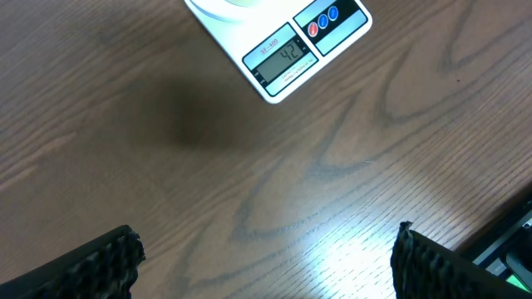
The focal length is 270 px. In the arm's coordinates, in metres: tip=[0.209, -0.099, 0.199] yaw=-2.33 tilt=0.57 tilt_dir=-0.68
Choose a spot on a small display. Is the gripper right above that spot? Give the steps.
Small display: pixel (288, 53)
Going straight down, the gripper lands at: (275, 201)
Offset right in the image ≈ 0.012 m
Offset up in the image ≈ 0.163 m
Image right, in the arm's axes = (cos(yaw), sin(yaw)) = (cos(-2.33), sin(-2.33)) = (-0.688, -0.725)
Image up, in the arm's axes = (-sin(yaw), cos(yaw)) = (0.725, -0.688)
Move = offset right × image right + offset up × image up = 0.012 × (-0.688, -0.725) + 0.163 × (0.725, -0.688) = (0.110, -0.121) m
Goal = tip + move = (0.209, -0.099) + (0.110, -0.121) = (0.319, -0.220) m
Length of the move = √(0.110² + (-0.121)²) = 0.164 m
Lined up (within 0.02 m)? 0.164 ≥ 0.02, so no
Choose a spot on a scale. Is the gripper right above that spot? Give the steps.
Scale: pixel (281, 36)
Going straight down, the gripper lands at: (275, 201)
Offset right in the image ≈ 0.005 m
Offset up in the image ≈ 0.181 m
Image right, in the arm's axes = (cos(yaw), sin(yaw)) = (cos(-2.33), sin(-2.33)) = (-0.688, -0.725)
Image up, in the arm's axes = (-sin(yaw), cos(yaw)) = (0.725, -0.688)
Move = offset right × image right + offset up × image up = 0.005 × (-0.688, -0.725) + 0.181 × (0.725, -0.688) = (0.128, -0.128) m
Goal = tip + move = (0.209, -0.099) + (0.128, -0.128) = (0.337, -0.227) m
Length of the move = √(0.128² + (-0.128)²) = 0.181 m
Lined up (within 0.02 m)? 0.181 ≥ 0.02, so no
